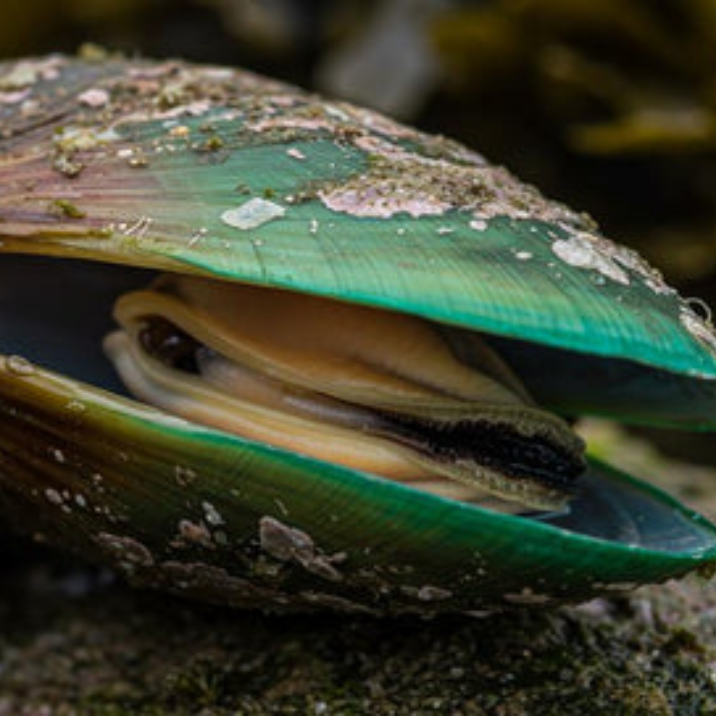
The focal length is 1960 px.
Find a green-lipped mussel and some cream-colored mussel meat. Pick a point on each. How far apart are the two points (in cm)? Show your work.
Green-lipped mussel: at (235, 335), depth: about 19.5 cm
Cream-colored mussel meat: at (343, 390), depth: about 19.0 cm
Difference across the image: about 1.2 cm
Depth difference = 19.5 - 19.0 = 0.5 cm
Straight-line distance = sqrt(difference across the image^2 + depth difference^2) = sqrt(1.2^2 + 0.5^2) = 1.3 cm
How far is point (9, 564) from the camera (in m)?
0.23
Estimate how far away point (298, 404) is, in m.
0.19
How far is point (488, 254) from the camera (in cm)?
17.8
